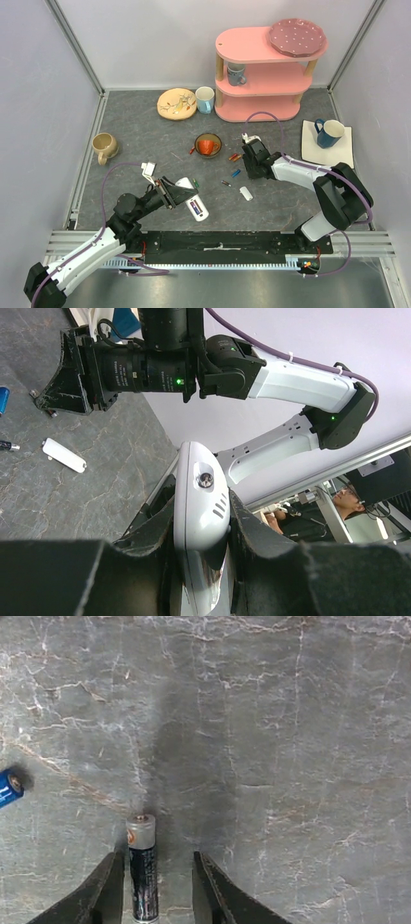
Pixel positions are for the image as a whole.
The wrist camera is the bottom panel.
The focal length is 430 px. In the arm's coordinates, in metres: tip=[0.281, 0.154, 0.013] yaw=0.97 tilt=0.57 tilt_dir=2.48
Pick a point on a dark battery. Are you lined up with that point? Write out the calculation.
Dark battery: at (142, 870)
Where the gripper would land: (156, 862)
Gap right in the image ≈ -0.005 m
Gap up in the image ≈ -0.001 m
Image right, in the arm's axes = (cos(yaw), sin(yaw)) = (cos(0.97), sin(0.97)) = (0.565, 0.825)
Image up, in the arm's axes = (-sin(yaw), cos(yaw)) = (-0.825, 0.565)
Move = gap right · image right + gap up · image up = -0.005 · (0.565, 0.825) + (-0.001) · (-0.825, 0.565) = (-0.002, -0.005) m
Goal = tip + move = (0.281, 0.154) + (-0.002, -0.005) = (0.279, 0.149) m
Length of the move = √((-0.002)² + (-0.005)²) = 0.005 m
Lined up (within 0.02 m)? 0.005 < 0.02, so yes
